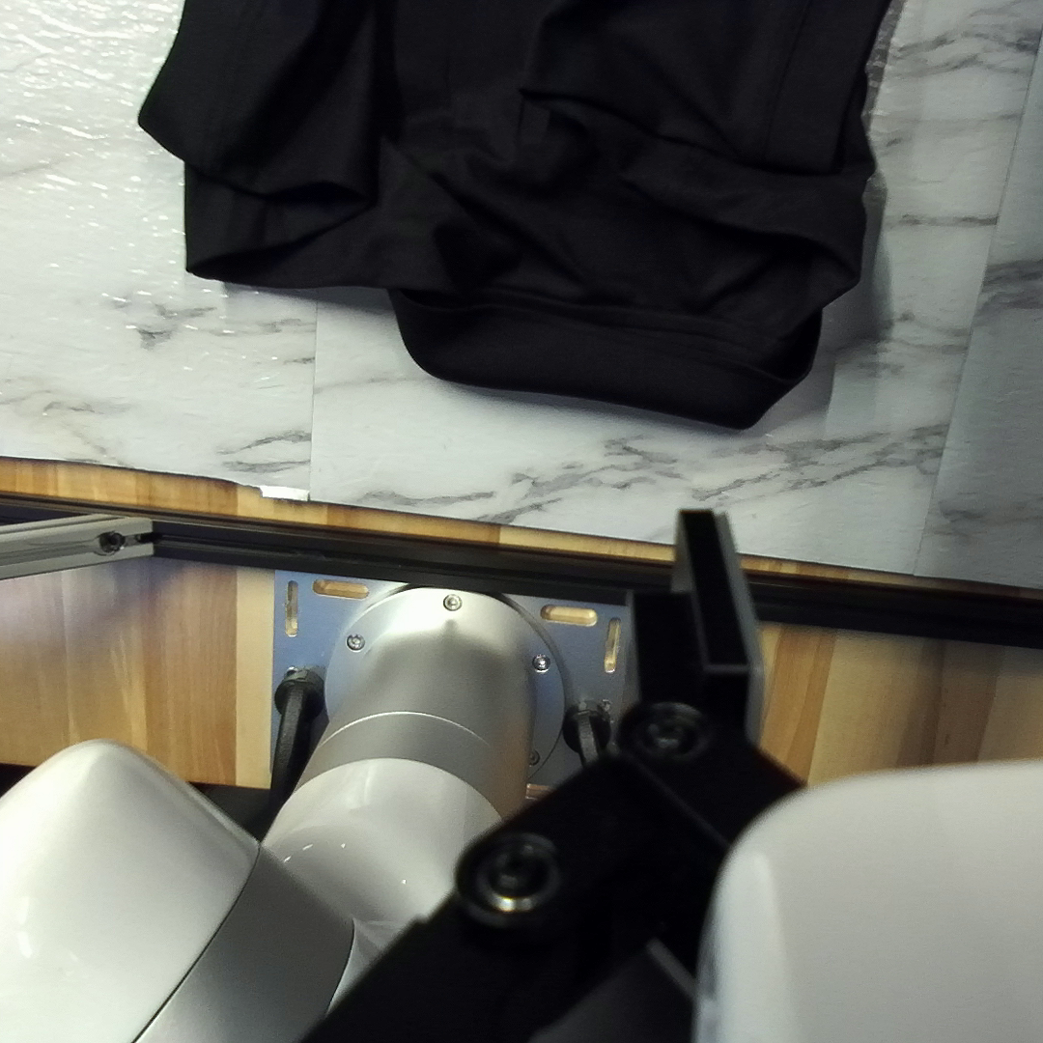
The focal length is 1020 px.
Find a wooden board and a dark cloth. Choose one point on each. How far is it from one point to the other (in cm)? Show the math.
Wooden board: pixel (889, 700), depth ≈ 54.4 cm
Dark cloth: pixel (574, 168), depth ≈ 44.3 cm
Offset in the image plane ≈ 30.1 cm
Depth offset = 54.4 − 44.3 = 10.1 cm
Distance = √(offset in the image plane² + depth offset²) = √(30.1² + 10.1²) = 31.7 cm
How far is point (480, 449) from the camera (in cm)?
50.1
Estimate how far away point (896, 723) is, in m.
0.55
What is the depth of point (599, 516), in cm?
51.0
